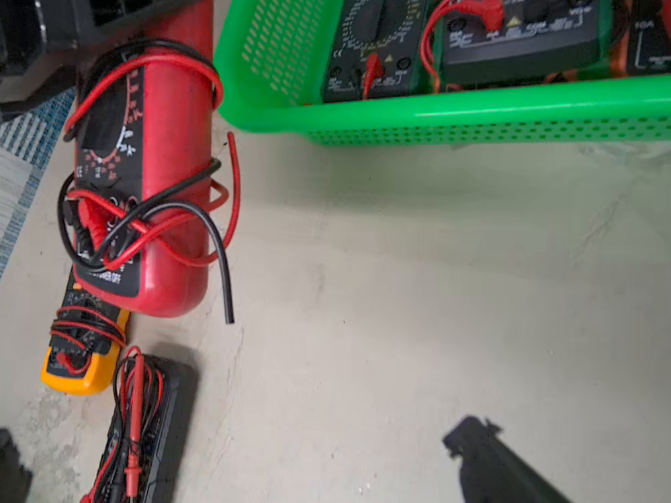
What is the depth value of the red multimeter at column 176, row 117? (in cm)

about 14.9 cm

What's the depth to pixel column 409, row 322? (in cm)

about 32.1 cm

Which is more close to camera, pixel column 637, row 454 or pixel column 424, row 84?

pixel column 637, row 454

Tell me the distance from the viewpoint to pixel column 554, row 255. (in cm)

about 30.0 cm

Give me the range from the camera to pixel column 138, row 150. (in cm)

about 14.7 cm

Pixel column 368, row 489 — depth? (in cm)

about 30.1 cm

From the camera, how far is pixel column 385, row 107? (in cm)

about 26.0 cm

